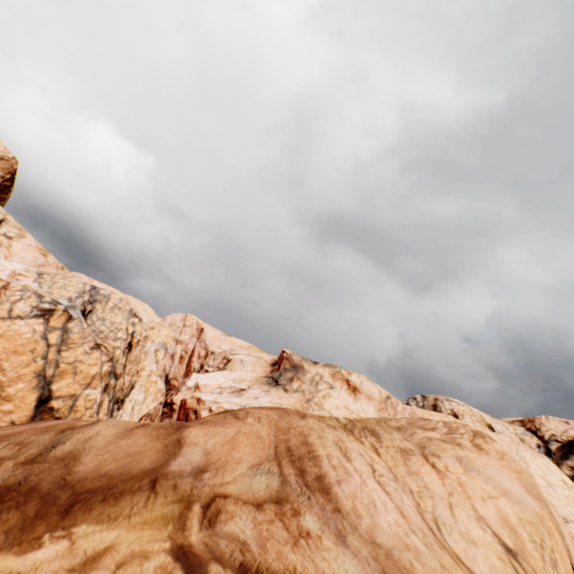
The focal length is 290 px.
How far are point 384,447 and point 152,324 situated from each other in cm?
4789

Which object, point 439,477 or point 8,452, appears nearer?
point 8,452

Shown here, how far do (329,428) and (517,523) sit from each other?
14.7ft

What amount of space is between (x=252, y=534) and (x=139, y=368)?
39727mm

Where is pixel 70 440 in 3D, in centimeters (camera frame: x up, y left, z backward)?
(-254, 357, -473)

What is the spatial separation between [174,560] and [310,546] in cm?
182

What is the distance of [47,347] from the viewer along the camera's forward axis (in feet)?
84.1

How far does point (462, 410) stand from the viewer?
79562 mm

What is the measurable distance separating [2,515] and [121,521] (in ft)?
4.44

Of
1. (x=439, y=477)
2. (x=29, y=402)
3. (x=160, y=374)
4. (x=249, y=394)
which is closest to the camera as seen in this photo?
(x=439, y=477)

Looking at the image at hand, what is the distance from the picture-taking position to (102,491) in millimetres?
4027

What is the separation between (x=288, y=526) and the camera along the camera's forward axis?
4.32 meters

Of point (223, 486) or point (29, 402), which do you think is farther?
point (29, 402)

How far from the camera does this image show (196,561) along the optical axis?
3.59 metres

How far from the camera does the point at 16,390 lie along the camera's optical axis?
23.9 meters

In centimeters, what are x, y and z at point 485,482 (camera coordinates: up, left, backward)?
(-484, -490, -709)

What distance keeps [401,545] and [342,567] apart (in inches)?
53.4

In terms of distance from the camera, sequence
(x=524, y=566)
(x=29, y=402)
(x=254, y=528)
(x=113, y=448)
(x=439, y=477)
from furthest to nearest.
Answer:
(x=29, y=402), (x=439, y=477), (x=524, y=566), (x=113, y=448), (x=254, y=528)

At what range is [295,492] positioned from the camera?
512cm

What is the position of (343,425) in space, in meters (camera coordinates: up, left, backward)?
(-4.73, -1.91, -9.79)

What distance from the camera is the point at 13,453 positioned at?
14.0ft

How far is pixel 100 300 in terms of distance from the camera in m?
31.8

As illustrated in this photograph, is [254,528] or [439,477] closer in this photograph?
[254,528]
